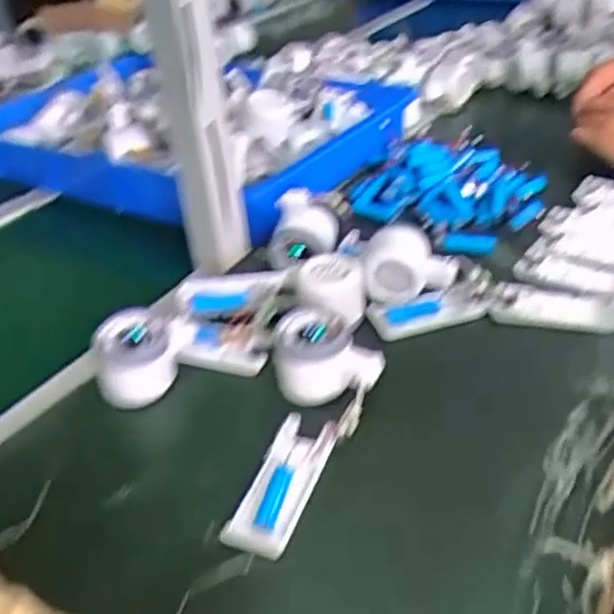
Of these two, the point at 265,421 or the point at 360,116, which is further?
the point at 360,116

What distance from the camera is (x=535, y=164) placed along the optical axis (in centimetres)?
85.0

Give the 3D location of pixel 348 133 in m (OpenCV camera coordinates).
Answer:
(0.048, -0.204, 0.802)

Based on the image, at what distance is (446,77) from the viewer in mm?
996

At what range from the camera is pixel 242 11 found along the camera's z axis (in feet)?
5.84

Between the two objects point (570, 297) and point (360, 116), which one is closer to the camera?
point (570, 297)

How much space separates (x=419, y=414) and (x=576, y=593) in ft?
0.81

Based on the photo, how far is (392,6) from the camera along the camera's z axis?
1.60 m

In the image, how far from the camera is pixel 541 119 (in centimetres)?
96.6

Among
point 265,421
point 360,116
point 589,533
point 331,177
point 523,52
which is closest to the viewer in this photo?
point 589,533

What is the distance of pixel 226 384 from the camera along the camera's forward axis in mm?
575

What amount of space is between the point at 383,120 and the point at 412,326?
12.90 inches

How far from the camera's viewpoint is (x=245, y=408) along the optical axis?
0.57 meters

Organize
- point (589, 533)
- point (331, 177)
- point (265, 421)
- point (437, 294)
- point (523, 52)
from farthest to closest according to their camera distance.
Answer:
point (523, 52), point (331, 177), point (437, 294), point (265, 421), point (589, 533)

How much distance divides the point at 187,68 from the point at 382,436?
0.38 meters

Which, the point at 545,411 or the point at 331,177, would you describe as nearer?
the point at 545,411

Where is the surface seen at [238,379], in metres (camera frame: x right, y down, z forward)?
(-0.057, 0.061, 0.576)

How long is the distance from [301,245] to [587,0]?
0.82m

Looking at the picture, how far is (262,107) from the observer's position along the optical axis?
2.802 ft

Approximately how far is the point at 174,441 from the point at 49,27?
146.3cm

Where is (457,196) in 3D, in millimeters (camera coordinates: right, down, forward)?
(167, -122, 759)

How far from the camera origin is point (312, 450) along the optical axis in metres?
0.48

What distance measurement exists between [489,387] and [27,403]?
0.40 metres
